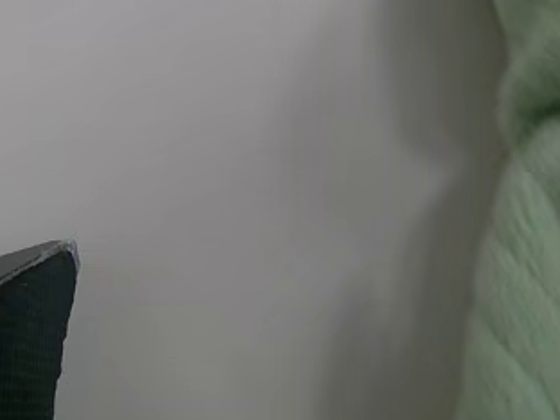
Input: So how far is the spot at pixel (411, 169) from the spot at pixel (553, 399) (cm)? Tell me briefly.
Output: About 6.7 cm apart.
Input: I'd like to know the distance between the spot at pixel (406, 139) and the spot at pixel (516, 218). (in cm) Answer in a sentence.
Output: It comes to 4.4 cm.
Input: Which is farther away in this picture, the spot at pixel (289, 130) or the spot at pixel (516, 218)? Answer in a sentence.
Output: The spot at pixel (289, 130) is further.
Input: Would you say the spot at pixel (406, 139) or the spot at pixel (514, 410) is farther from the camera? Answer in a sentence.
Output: The spot at pixel (406, 139) lies farther out.
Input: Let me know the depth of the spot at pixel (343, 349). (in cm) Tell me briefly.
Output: Depth: 14.7 cm.
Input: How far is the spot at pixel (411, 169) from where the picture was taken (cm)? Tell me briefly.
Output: Roughly 17.1 cm from the viewpoint.
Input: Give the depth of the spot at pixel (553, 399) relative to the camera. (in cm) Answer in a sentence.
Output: The depth is 12.1 cm.
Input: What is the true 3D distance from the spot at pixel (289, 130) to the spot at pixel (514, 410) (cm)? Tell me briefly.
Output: Estimated: 9.1 cm.
